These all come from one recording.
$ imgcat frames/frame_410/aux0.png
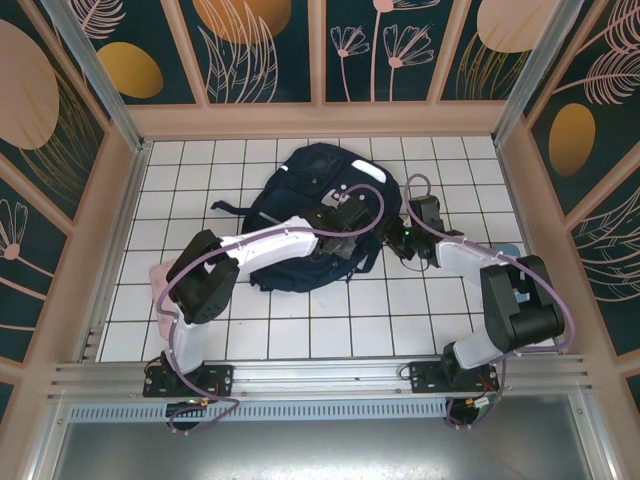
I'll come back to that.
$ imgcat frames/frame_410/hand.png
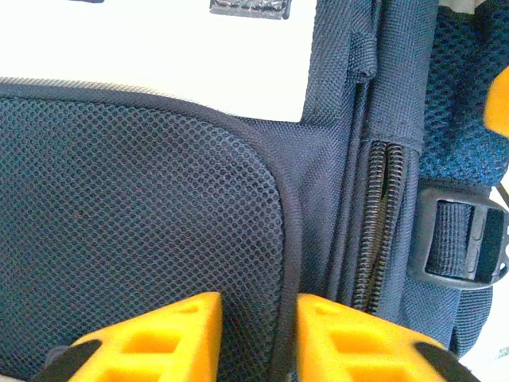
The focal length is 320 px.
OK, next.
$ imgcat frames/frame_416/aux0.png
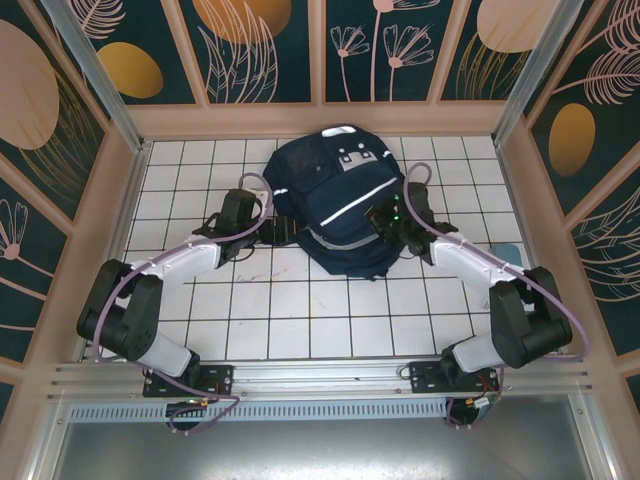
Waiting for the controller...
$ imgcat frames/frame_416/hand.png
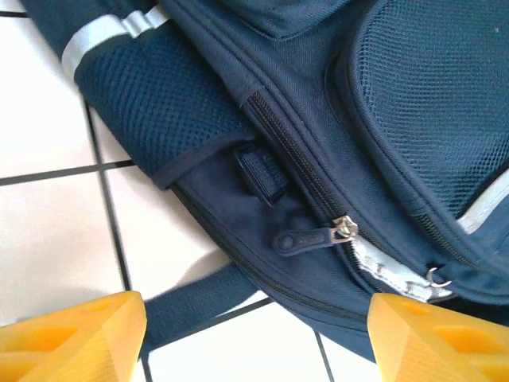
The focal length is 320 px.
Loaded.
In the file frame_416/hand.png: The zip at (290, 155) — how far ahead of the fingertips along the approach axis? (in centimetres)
6.4 cm.
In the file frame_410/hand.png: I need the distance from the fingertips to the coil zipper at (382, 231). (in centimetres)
4.7 cm.
